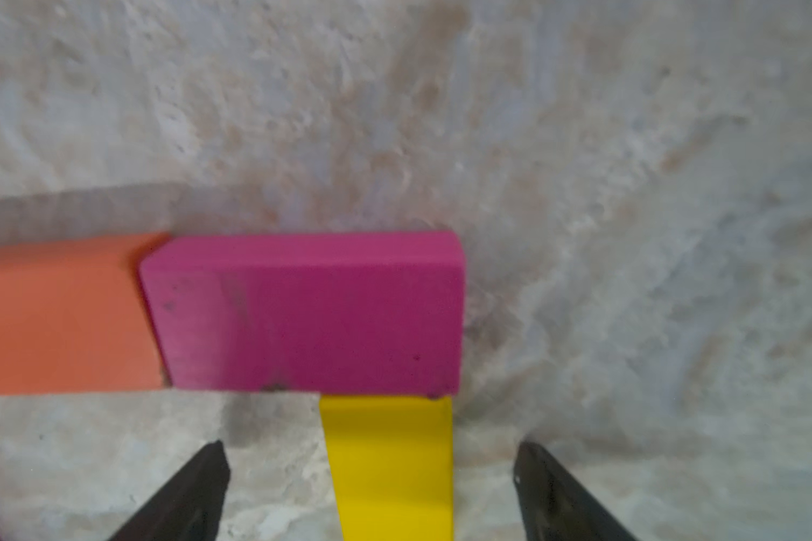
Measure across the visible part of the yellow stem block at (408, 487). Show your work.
Physical span ≈ 3.1 cm
Edges: (334, 489), (453, 487)
Apparent span = √((453 - 334)² + (489 - 487)²) = 119 px
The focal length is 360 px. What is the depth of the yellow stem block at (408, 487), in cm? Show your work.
Depth = focal length · physical span / apparent span = 360 · 3.1 / 119 = 9.4 cm
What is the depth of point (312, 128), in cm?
7.4
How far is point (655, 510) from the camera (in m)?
0.109
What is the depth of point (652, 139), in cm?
7.1
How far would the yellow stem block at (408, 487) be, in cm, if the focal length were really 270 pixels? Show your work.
Depth = focal length · physical span / apparent span = 270 · 3.1 / 119 = 7.0 cm
